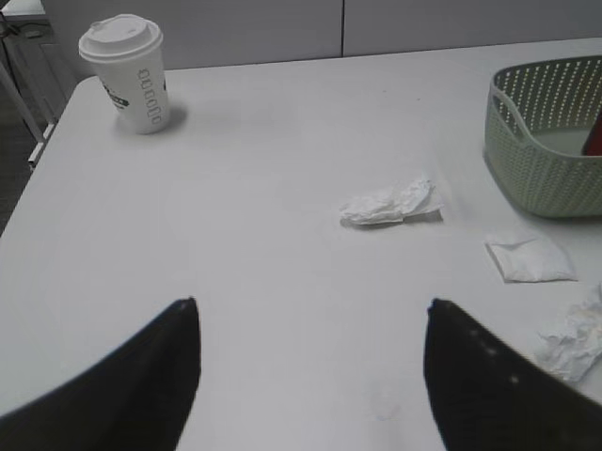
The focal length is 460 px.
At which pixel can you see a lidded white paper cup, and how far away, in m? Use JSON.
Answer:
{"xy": [127, 74], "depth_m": 0.510}

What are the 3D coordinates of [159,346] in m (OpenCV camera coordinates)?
(-0.029, 0.027, 0.092)

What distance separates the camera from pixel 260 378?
361 millimetres

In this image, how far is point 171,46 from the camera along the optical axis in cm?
66.3

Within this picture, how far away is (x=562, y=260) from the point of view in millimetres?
424

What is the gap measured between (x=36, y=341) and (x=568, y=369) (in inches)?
16.64

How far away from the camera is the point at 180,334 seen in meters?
0.103

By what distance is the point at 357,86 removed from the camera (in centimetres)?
64.2

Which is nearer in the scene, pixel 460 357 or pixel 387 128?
pixel 460 357

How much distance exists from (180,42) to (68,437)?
67.1 centimetres

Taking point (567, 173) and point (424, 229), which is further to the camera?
point (424, 229)

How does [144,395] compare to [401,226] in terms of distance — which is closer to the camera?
[144,395]

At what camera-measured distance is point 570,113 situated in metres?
0.518

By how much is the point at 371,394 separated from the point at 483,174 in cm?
28.4

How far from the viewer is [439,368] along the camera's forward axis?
10.7cm

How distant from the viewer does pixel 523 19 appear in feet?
2.250

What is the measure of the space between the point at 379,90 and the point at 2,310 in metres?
0.501

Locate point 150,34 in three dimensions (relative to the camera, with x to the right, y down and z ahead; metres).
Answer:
(-0.167, -0.195, 0.508)
